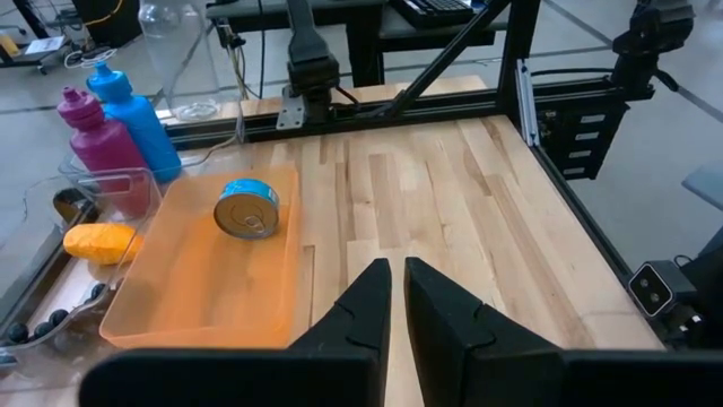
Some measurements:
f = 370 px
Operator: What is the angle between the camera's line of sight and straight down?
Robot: Approx. 47 deg
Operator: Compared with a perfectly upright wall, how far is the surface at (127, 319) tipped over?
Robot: Approx. 1 deg
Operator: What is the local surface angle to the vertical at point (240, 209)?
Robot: Approx. 2 deg
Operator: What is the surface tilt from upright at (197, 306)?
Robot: Approx. 88 deg
